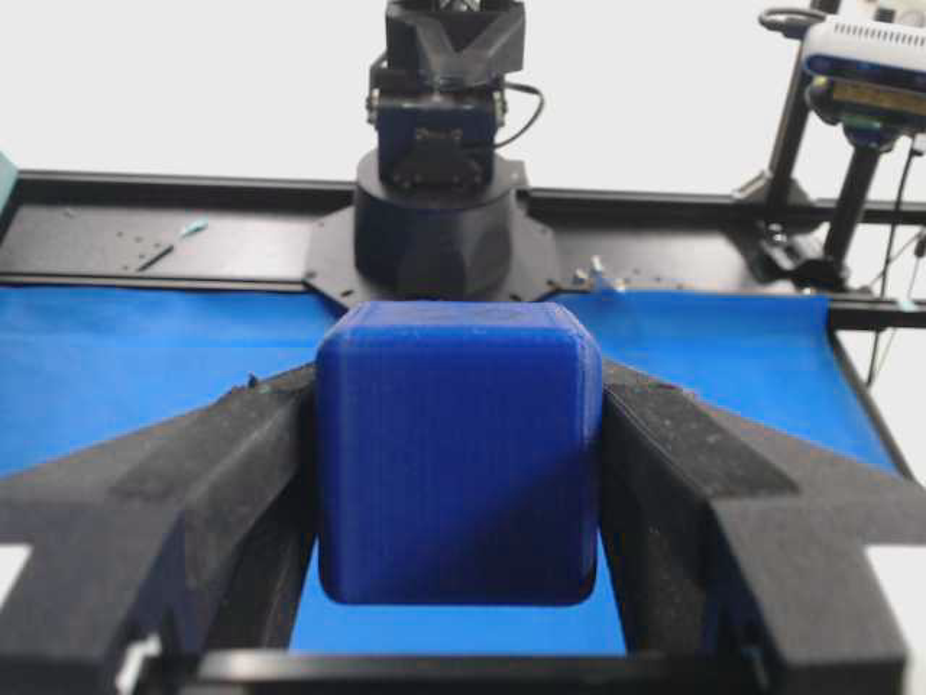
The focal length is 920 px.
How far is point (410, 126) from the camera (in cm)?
66.9
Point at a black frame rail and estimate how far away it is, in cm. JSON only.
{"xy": [172, 191], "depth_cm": 85.8}
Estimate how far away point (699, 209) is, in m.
0.871
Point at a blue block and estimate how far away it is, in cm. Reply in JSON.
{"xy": [455, 451], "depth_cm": 13.6}
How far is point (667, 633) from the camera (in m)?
0.121
